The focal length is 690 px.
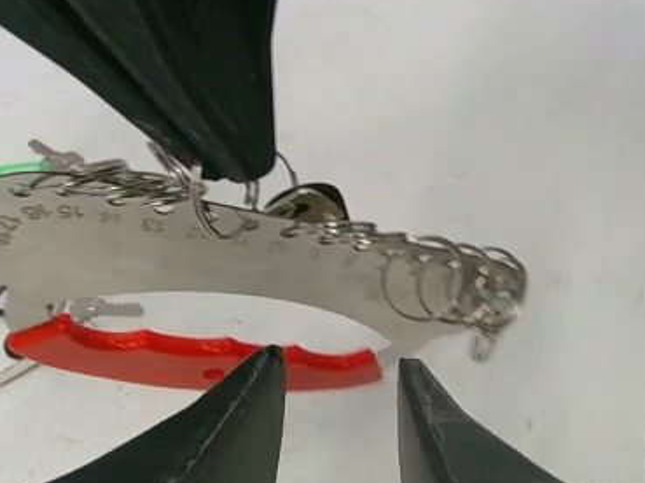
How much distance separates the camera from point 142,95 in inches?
5.05

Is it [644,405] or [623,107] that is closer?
[644,405]

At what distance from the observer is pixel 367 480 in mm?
318

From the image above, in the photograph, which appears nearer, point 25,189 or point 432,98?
point 25,189

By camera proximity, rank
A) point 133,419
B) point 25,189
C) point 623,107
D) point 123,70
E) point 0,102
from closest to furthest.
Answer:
point 123,70
point 25,189
point 133,419
point 623,107
point 0,102

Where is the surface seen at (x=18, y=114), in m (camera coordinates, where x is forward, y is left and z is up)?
(0.523, 0.223, 0.092)

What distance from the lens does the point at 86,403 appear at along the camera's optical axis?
0.367 meters

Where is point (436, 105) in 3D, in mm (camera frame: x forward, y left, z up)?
(464, -77, 90)

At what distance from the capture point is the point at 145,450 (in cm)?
9.1

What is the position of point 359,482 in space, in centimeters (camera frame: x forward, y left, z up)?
(31.8, -1.8, -11.4)

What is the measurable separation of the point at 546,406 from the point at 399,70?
0.264 m

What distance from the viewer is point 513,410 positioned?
328 mm

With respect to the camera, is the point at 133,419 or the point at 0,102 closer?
the point at 133,419

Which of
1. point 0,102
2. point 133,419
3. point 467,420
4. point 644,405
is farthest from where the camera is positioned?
point 0,102

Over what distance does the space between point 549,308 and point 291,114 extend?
0.728 ft

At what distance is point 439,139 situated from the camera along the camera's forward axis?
1.459ft

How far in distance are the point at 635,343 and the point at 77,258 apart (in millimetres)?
285

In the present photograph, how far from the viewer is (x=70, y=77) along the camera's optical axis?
540 millimetres

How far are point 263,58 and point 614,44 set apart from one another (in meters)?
0.410

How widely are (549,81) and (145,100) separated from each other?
0.390m

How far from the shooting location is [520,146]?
432 millimetres

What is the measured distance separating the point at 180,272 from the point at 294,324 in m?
0.217

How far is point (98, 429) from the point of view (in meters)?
0.356
